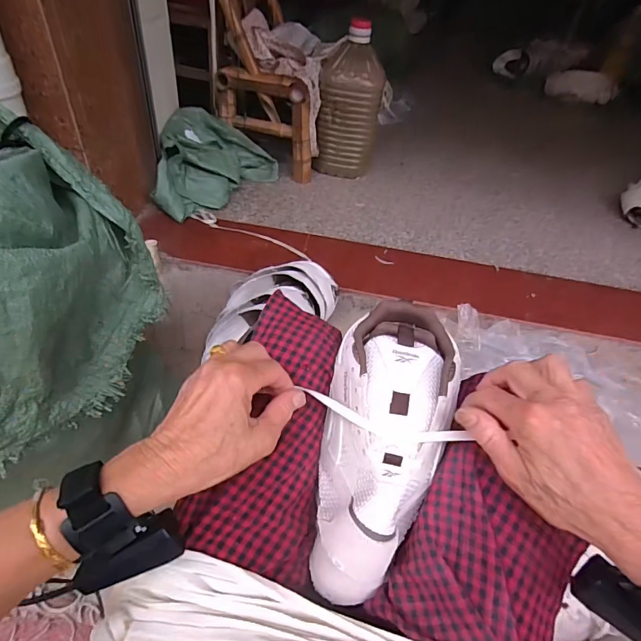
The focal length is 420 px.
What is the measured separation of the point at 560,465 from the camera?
283 mm

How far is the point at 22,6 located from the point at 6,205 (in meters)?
0.532

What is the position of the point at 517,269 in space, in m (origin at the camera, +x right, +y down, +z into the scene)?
(0.521, -0.132, 1.149)

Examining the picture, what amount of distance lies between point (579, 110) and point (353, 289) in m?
1.820

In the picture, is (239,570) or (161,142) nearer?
(239,570)

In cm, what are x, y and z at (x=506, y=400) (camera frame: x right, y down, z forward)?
(13.9, 6.1, 31.8)

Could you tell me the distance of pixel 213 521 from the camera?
1.098ft

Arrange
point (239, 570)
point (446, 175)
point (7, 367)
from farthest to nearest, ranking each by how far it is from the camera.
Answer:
point (446, 175)
point (7, 367)
point (239, 570)

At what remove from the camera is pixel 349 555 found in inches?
12.57

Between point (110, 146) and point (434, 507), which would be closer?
point (434, 507)

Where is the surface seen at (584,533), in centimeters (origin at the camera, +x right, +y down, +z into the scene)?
(17.2, 14.0, 27.4)

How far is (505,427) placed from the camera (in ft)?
1.039

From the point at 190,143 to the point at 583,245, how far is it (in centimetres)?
117.7

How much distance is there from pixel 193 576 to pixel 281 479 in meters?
0.101

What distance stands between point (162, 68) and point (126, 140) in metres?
0.280

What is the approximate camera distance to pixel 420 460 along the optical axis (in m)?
0.350

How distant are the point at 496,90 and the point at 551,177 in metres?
1.002

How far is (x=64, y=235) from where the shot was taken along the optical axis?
0.534m

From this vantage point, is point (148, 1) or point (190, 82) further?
point (190, 82)

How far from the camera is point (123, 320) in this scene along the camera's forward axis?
0.636m

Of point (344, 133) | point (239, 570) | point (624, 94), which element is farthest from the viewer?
point (624, 94)

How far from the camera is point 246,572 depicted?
0.319 metres

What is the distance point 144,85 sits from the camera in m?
1.019
